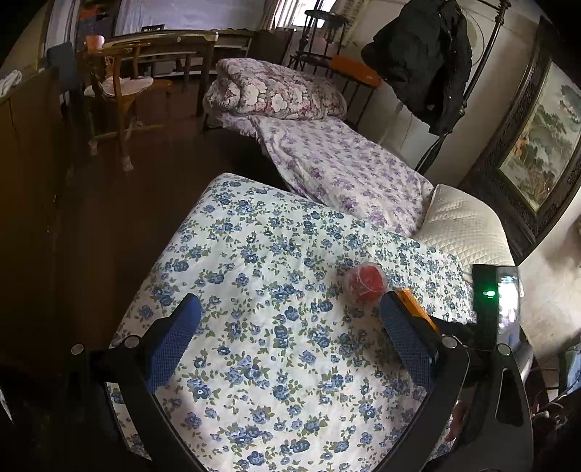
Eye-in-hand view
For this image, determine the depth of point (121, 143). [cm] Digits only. 85
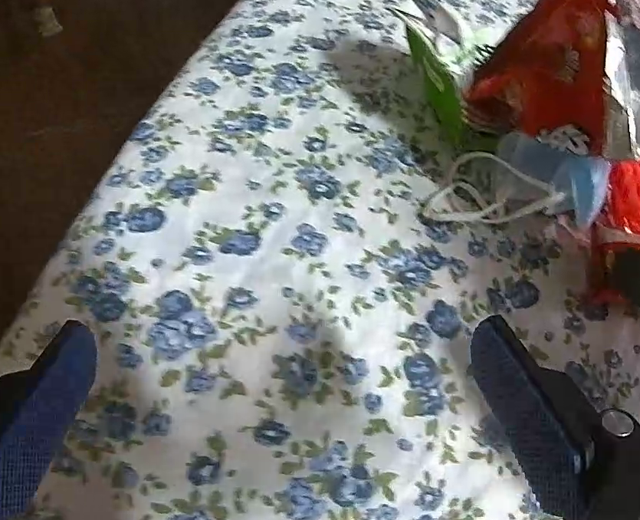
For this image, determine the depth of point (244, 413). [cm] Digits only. 16
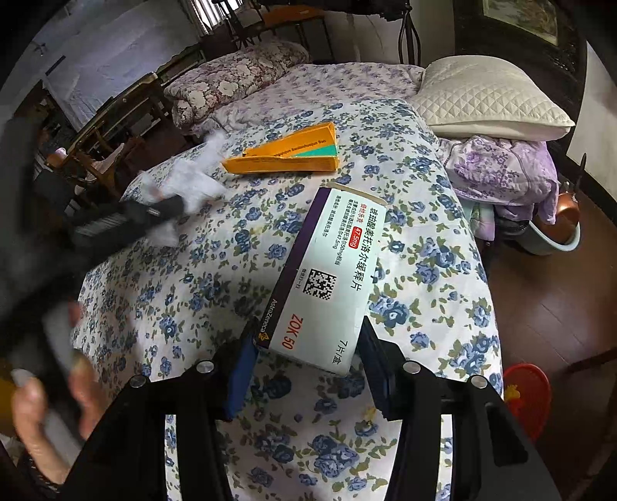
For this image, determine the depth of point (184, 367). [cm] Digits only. 14
